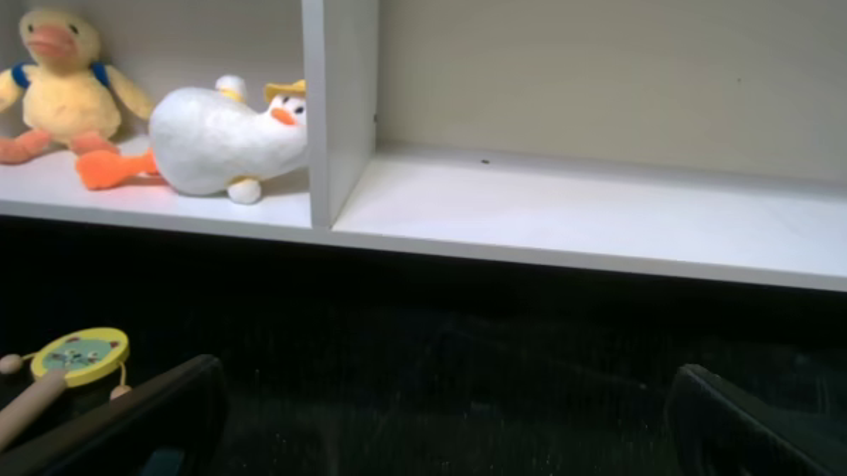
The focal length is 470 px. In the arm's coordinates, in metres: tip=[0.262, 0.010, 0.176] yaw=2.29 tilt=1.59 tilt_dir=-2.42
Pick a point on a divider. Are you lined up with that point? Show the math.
Divider: at (337, 94)
Spot straight below the gripper: below the image
Gap right in the image ≈ -0.078 m
Gap up in the image ≈ 0.236 m
Image right, in the arm's axes = (cos(yaw), sin(yaw)) = (cos(2.29), sin(2.29)) = (-0.659, 0.752)
Image up, in the arm's axes = (-sin(yaw), cos(yaw)) = (-0.752, -0.659)
Move = gap right × image right + gap up × image up = -0.078 × (-0.659, 0.752) + 0.236 × (-0.752, -0.659) = (-0.126, -0.214) m
New position = tip + move = (0.262, 0.010) + (-0.126, -0.214) = (0.136, -0.204) m
Length of the move = √((-0.126)² + (-0.214)²) = 0.248 m
Lined up (within 0.02 m)? 0.248 ≥ 0.02, so no
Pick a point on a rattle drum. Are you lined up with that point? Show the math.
Rattle drum: at (75, 359)
Spot straight below the gripper: below the image
Gap right in the image ≈ -0.233 m
Gap up in the image ≈ 0.143 m
Image right, in the arm's axes = (cos(yaw), sin(yaw)) = (cos(2.29), sin(2.29)) = (-0.659, 0.752)
Image up, in the arm's axes = (-sin(yaw), cos(yaw)) = (-0.752, -0.659)
Move = gap right × image right + gap up × image up = -0.233 × (-0.659, 0.752) + 0.143 × (-0.752, -0.659) = (0.046, -0.269) m
New position = tip + move = (0.262, 0.010) + (0.046, -0.269) = (0.308, -0.259) m
Length of the move = √(0.046² + (-0.269)²) = 0.273 m
Lined up (within 0.02 m)? 0.273 ≥ 0.02, so no
